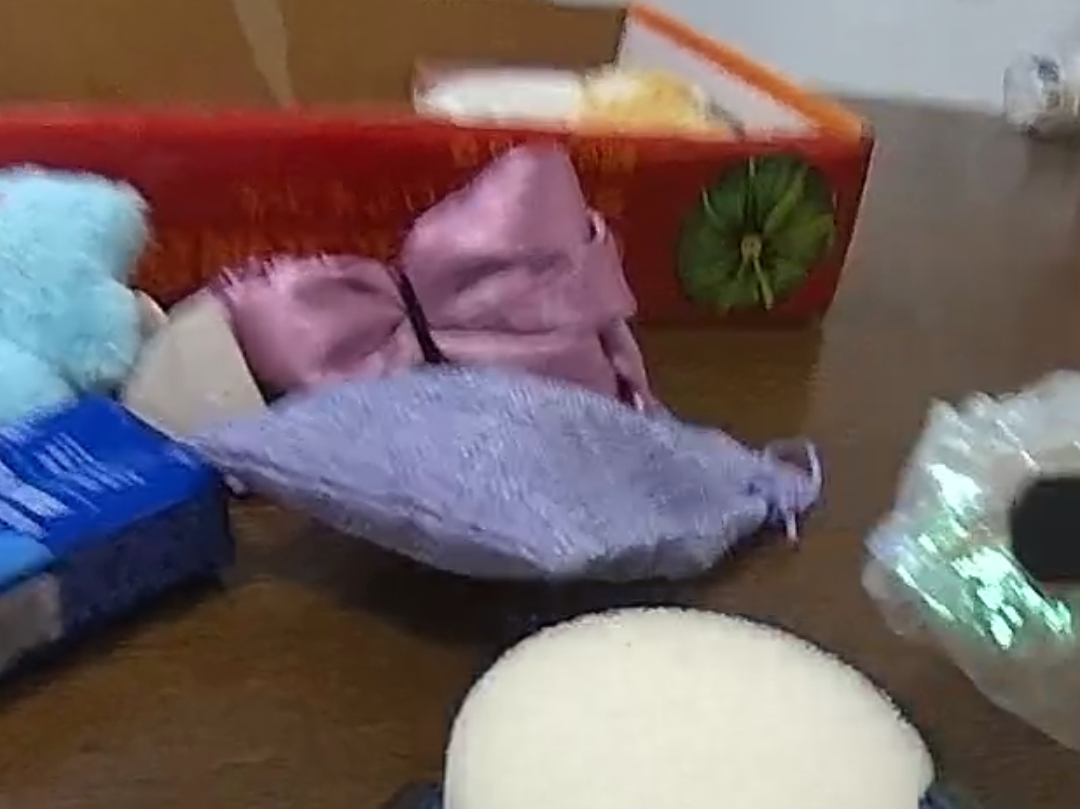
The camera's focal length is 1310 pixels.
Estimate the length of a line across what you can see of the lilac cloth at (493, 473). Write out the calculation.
Physical size ≈ 10.7 cm
Edge pixels: (255, 414), (748, 537)
Apparent size = sqrt((748 - 255)^2 + (537 - 414)^2) = 508 px
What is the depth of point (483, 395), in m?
0.267
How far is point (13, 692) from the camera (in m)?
0.226
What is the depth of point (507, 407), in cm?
26.5
